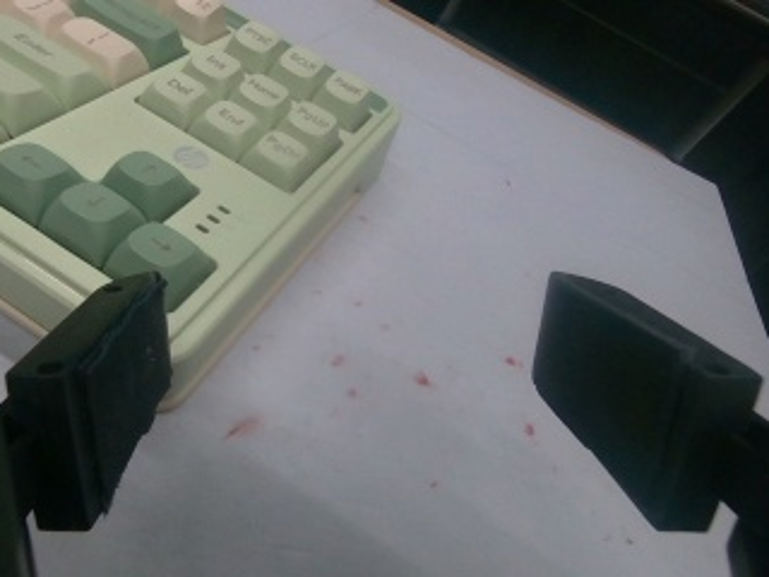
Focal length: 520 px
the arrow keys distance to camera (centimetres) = 12
